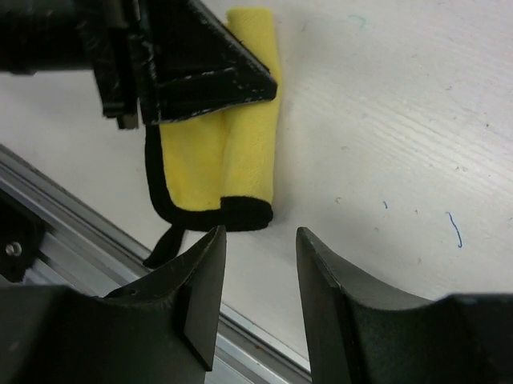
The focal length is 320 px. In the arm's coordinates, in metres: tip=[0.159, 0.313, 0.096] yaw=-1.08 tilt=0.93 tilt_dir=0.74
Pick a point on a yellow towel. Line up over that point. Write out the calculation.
Yellow towel: pixel (211, 162)
Where the gripper would land: (297, 223)
Gap right in the picture ≈ -0.059 m
Gap up in the picture ≈ 0.045 m
Picture right, in the arm's axes = (cos(yaw), sin(yaw)) = (cos(-1.08), sin(-1.08)) = (0.471, -0.882)
Picture up, in the arm's axes = (-sin(yaw), cos(yaw)) = (0.882, 0.471)
Move = gap right * picture right + gap up * picture up = -0.059 * (0.471, -0.882) + 0.045 * (0.882, 0.471) = (0.012, 0.073) m
New position = tip + move = (0.159, 0.313) + (0.012, 0.073) = (0.171, 0.386) m
Length of the move = sqrt(0.012^2 + 0.073^2) = 0.074 m
Lined up before the move (within 0.02 m)? 0.074 >= 0.02, so no
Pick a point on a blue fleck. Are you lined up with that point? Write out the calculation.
Blue fleck: pixel (454, 226)
Where the gripper would land: (297, 223)
Gap right in the picture ≈ 0.102 m
Gap up in the picture ≈ 0.000 m
Picture right, in the arm's axes = (cos(yaw), sin(yaw)) = (cos(-1.08), sin(-1.08)) = (0.471, -0.882)
Picture up, in the arm's axes = (-sin(yaw), cos(yaw)) = (0.882, 0.471)
Move = gap right * picture right + gap up * picture up = 0.102 * (0.471, -0.882) + 0.000 * (0.882, 0.471) = (0.048, -0.090) m
New position = tip + move = (0.159, 0.313) + (0.048, -0.090) = (0.207, 0.223) m
Length of the move = sqrt(0.048^2 + (-0.090)^2) = 0.102 m
Lined up (within 0.02 m)? 0.102 >= 0.02, so no
